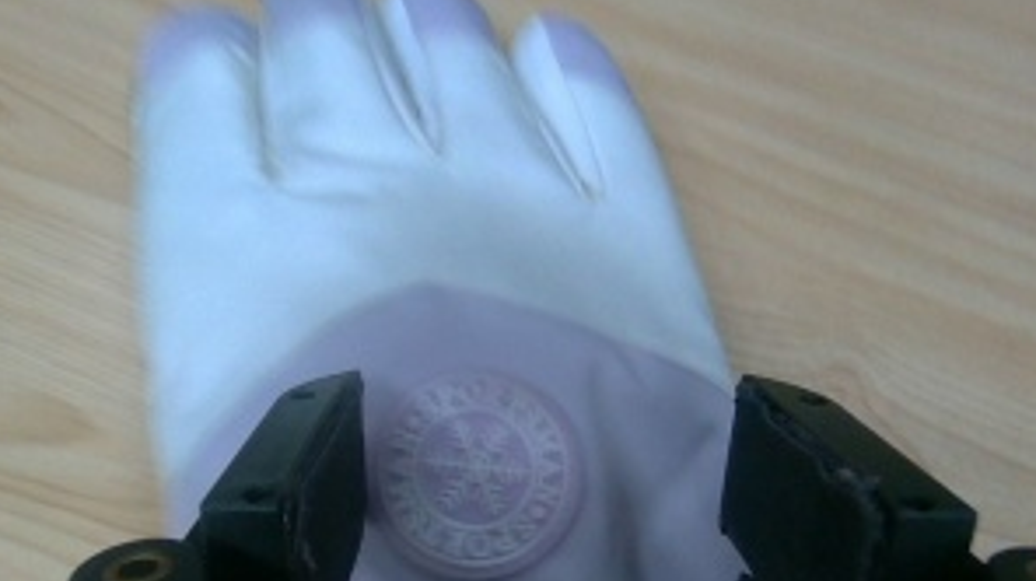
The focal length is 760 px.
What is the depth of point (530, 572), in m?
0.09
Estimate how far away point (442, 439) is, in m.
0.09
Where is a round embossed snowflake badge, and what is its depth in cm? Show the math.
Position in the image: (474, 474)
Edges: (476, 376), (476, 575)
Size in pixels = 575 - 376 = 199 px
Physical size: about 2.5 cm
Depth = focal length * physical size / size in pixels = 760 * 2.5 / 199 = 9.5 cm
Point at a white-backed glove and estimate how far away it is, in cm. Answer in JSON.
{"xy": [414, 229], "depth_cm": 12.9}
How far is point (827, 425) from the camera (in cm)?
8.3
